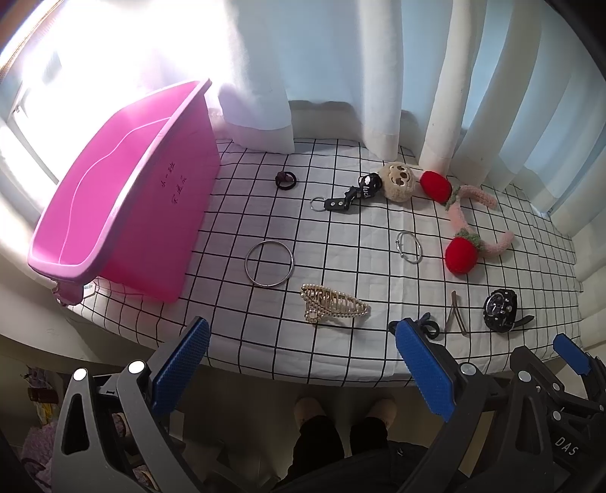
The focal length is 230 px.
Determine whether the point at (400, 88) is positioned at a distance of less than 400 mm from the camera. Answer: Yes
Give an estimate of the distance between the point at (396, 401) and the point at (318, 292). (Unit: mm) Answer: I'd say 956 mm.
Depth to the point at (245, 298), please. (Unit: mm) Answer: About 311 mm from the camera.
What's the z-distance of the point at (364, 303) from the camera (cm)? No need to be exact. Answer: 30 cm.
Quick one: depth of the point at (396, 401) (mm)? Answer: It's about 843 mm away.
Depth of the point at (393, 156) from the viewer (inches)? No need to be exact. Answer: 16 in or so.
